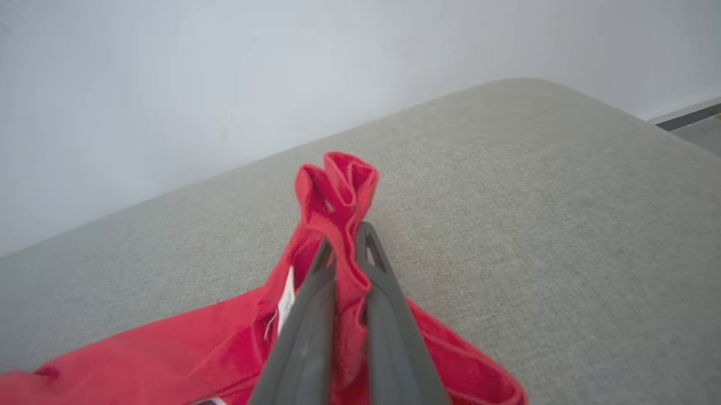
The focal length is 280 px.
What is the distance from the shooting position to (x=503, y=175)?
0.705ft

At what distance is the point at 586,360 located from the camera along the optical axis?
0.399ft

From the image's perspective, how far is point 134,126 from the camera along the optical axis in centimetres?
44.8

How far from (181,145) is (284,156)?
0.27 meters

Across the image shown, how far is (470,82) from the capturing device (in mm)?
489

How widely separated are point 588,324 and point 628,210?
0.09 meters

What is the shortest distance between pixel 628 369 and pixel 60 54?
2.233 feet

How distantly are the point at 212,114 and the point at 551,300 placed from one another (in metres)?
0.52

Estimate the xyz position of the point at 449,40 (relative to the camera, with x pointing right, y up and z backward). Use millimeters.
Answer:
(142, 294, -442)

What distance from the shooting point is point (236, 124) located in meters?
0.47

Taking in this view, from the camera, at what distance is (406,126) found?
31.4cm

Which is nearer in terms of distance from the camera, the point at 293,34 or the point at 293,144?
the point at 293,34

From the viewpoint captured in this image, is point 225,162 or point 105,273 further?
point 225,162

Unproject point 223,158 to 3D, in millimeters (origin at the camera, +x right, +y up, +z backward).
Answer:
(-256, 118, -508)

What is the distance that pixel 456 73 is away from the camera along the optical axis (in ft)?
1.56

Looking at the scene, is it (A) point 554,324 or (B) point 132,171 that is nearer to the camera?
(A) point 554,324

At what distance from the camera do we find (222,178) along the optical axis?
34.4 centimetres

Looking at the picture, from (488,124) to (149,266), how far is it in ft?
1.14

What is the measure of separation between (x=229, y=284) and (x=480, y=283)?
0.17 m

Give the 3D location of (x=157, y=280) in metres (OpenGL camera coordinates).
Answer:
(-0.171, -0.050, -0.226)

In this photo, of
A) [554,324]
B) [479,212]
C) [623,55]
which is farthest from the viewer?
[623,55]

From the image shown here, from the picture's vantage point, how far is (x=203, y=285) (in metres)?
0.21

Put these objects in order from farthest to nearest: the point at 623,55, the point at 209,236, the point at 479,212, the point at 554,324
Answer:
1. the point at 623,55
2. the point at 209,236
3. the point at 479,212
4. the point at 554,324
